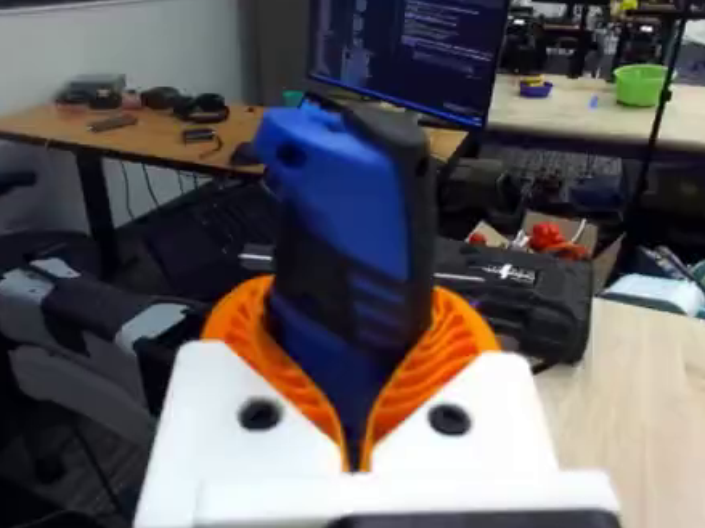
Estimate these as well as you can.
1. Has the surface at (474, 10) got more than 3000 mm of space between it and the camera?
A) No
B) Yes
A
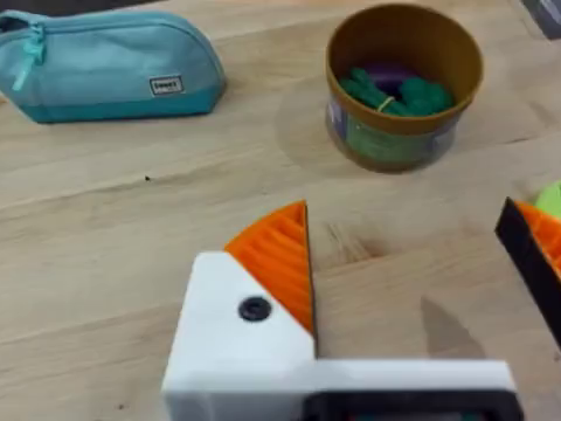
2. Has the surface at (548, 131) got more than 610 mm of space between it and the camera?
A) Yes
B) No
B
